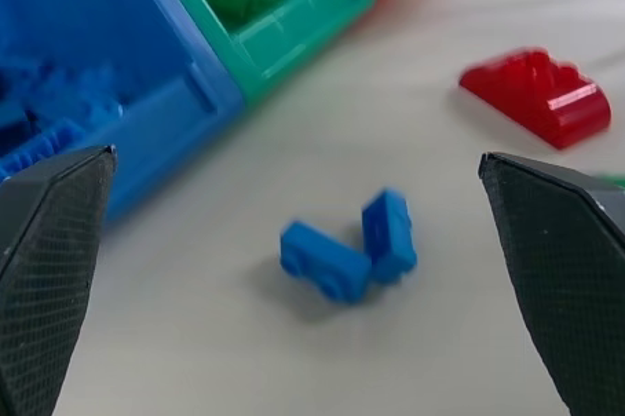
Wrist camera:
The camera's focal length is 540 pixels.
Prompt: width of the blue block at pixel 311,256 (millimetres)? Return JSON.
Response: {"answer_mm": 16}

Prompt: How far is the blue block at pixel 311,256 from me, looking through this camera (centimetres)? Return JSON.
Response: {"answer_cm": 18}

